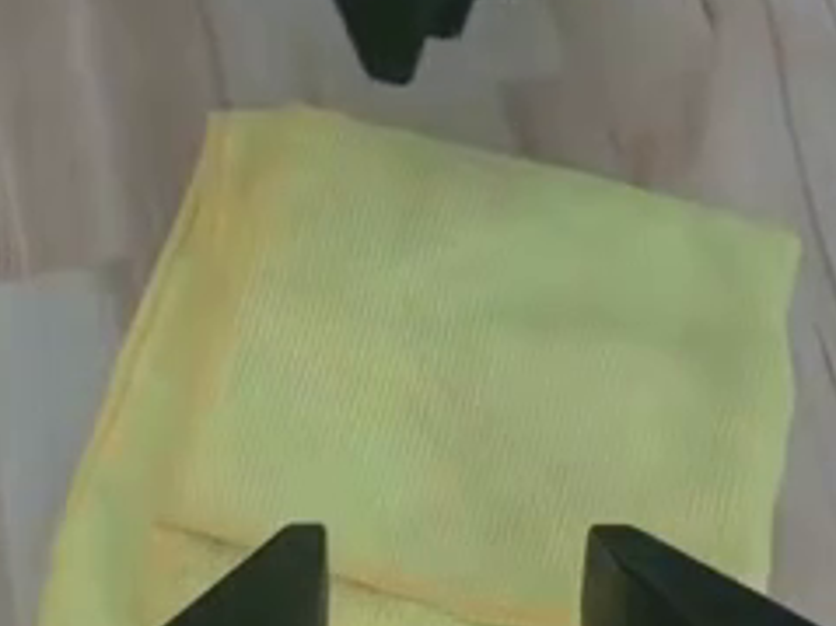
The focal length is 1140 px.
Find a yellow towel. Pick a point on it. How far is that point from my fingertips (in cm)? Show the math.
Where the fingertips would meet: pixel (461, 565), depth ≈ 10.9 cm
Yellow towel: pixel (452, 365), depth ≈ 29.9 cm
Forward = object depth - fingertip depth = 29.9 - 10.9 = 19.0 cm
Right of the fingertips ≈ 1.6 cm
Down from the fingertips ≈ -2.0 cm
Straight-line distance = sqrt(forward^2 + right^2 + down^2) = sqrt(19.0^2 + 1.6^2 + (-2.0)^2) = 19.2 cm
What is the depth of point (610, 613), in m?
0.10
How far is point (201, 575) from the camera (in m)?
0.28
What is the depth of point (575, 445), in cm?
29.3
